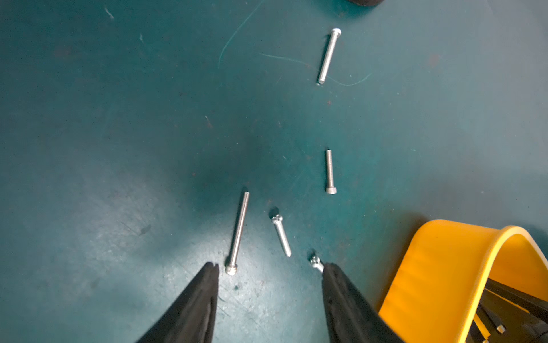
[INFO] the surface at (221,287) depth from viewpoint (centimeters): 13.6
[INFO] extra depth of the surface at (430,203) over the surface at (94,208) (centimeters): 10.4
[INFO] closer to viewer the surface at (210,315) vs the surface at (316,246): surface at (210,315)
[INFO] straight-line distance the surface at (94,208) to the surface at (221,287) (centimeters): 9.1
[INFO] more distant of the surface at (70,87) / the surface at (448,189): surface at (448,189)
